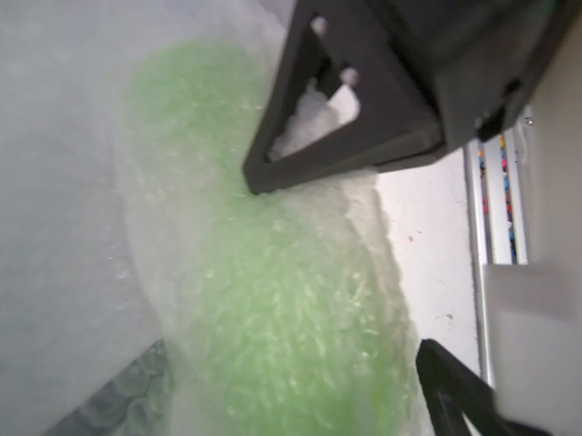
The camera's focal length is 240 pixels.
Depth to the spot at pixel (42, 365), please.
The z-distance from the camera to the spot at pixel (42, 365) is 164 millimeters.
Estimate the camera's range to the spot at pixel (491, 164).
The spot at pixel (491, 164) is at a depth of 254 millimeters.
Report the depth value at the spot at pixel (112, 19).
As far as I can tell, the spot at pixel (112, 19) is 212 millimeters from the camera.
